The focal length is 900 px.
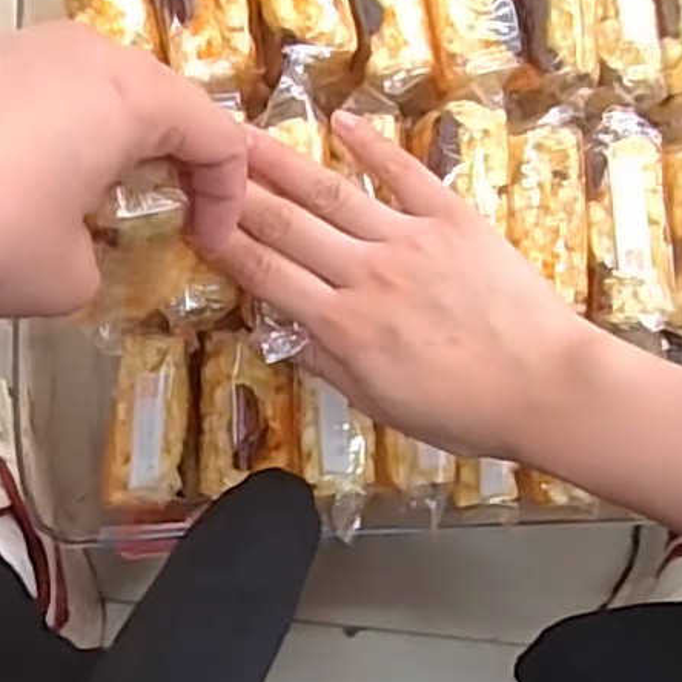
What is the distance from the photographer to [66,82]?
0.218 meters

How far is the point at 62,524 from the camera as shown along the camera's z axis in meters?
0.468

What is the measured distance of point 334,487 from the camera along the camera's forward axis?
1.309ft

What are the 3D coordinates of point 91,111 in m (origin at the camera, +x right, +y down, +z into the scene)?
(-0.061, -0.056, 0.218)

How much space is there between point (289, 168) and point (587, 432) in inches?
5.54

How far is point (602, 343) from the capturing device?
305mm

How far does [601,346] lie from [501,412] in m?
0.041

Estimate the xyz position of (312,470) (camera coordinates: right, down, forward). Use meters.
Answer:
(-0.012, 0.057, 0.402)

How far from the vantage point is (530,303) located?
1.039ft

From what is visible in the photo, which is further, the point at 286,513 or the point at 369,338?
the point at 286,513

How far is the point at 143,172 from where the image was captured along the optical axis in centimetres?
27.8

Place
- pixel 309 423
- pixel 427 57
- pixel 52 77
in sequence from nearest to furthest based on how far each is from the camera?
pixel 52 77 → pixel 427 57 → pixel 309 423

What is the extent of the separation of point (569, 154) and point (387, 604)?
27.5 cm

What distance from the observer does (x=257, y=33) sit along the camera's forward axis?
0.346 metres

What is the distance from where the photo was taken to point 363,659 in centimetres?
51.2

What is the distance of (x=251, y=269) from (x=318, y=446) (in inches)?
4.20

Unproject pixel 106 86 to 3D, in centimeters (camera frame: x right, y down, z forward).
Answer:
(-5.9, -6.4, 22.3)

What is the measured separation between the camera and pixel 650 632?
0.304 m

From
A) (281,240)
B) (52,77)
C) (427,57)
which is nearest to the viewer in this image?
(52,77)

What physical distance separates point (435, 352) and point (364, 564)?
0.750 feet

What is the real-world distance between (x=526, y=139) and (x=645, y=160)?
51mm

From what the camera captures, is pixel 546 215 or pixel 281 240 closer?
pixel 281 240

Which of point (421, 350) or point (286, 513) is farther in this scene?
point (286, 513)
